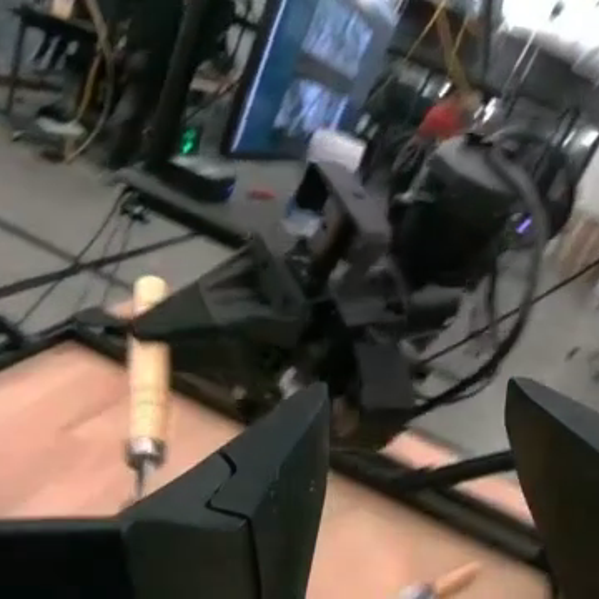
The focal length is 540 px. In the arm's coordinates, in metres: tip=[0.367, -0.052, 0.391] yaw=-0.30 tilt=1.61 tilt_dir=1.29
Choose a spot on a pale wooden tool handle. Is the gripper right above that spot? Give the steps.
Pale wooden tool handle: pixel (150, 358)
Where the gripper would land: below the image
Gap right in the image: about -0.079 m
Gap up in the image: about 0.128 m
Image right, in the arm's axes = (cos(yaw), sin(yaw)) = (cos(-0.30), sin(-0.30)) = (0.955, -0.296)
Image up, in the arm's axes = (-sin(yaw), cos(yaw)) = (0.296, 0.955)
Move = gap right * image right + gap up * image up = -0.079 * (0.955, -0.296) + 0.128 * (0.296, 0.955) = (-0.038, 0.146) m
Goal = tip + move = (0.367, -0.052) + (-0.038, 0.146) = (0.329, 0.094) m
Length of the move = sqrt((-0.038)^2 + 0.146^2) = 0.151 m
Lined up (within 0.02 m)? 0.151 >= 0.02, so no
